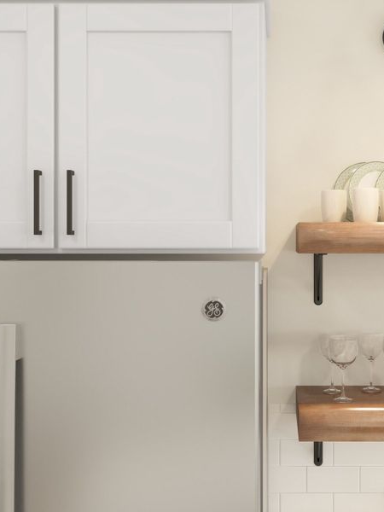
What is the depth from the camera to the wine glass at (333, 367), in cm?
168.7
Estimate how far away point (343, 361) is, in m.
1.602
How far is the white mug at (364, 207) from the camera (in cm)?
156.2
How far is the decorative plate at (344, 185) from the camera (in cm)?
172.6
